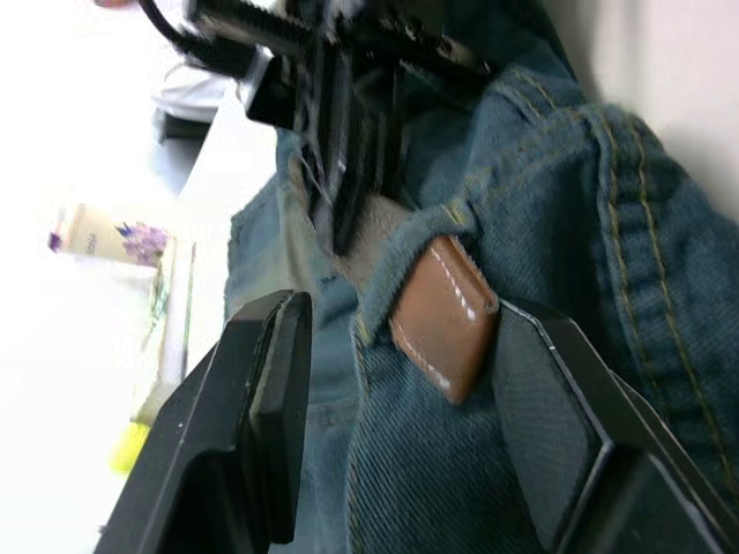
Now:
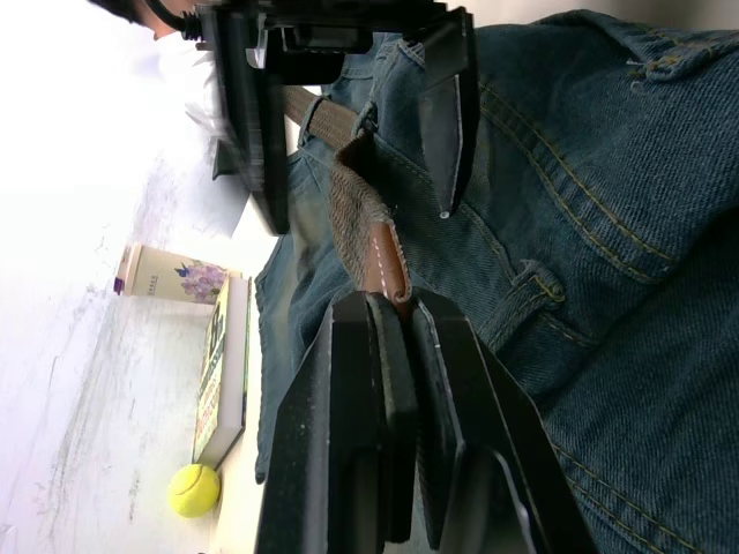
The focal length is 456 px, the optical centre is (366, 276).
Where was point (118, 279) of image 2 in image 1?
[55, 237]
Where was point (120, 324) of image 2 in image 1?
[56, 282]
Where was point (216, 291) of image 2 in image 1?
[159, 252]
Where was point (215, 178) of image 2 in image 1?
[162, 142]
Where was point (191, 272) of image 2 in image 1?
[133, 233]
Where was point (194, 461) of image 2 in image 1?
[132, 419]
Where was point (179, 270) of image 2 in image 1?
[121, 230]
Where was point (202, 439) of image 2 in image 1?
[140, 397]
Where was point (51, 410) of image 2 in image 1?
out of view
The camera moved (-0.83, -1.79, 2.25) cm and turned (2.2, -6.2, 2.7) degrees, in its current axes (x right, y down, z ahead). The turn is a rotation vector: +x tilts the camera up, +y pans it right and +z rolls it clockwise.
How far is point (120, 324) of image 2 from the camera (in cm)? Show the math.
Same point in image 1: (56, 282)
Lens distortion: small
Without the rotation = (56, 282) rotated by (-2.2, 6.2, -2.7) degrees = (124, 311)
Parallax in y = 311 - 324 = -13 px
Pixels from centre = 311 - 276 = 35 px
Depth = (focal length × move down - pixels from centre × move ahead) / parallax = (456 × (-1.79) - 35 × 2.25) / (-13) = (-816.24 - 78.75) / (-13) = -894.99 / (-13) = 68.8 cm
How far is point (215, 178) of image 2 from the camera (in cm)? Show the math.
Same point in image 1: (162, 142)
Lens distortion: small
Without the rotation = (162, 142) rotated by (-2.2, 6.2, -2.7) degrees = (215, 174)
Parallax in y = 174 - 178 = -4 px, too small to triangulate
Depth by eye ≈ 98.2 cm
